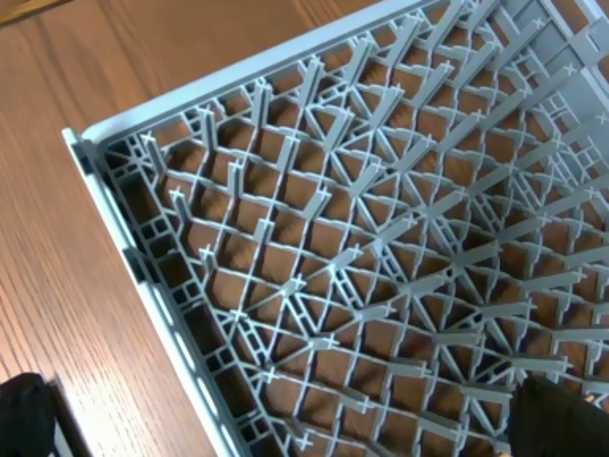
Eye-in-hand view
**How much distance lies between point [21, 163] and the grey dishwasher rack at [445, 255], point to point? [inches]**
They're about 17.0in apart.

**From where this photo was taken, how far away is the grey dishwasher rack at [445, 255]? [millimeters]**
Roughly 518mm from the viewpoint.

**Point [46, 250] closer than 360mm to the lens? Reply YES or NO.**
NO.

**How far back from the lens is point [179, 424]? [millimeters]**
Its depth is about 454mm.

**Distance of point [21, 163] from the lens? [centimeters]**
The camera is 49.3cm from point [21, 163].

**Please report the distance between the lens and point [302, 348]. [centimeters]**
Approximately 47.6cm.

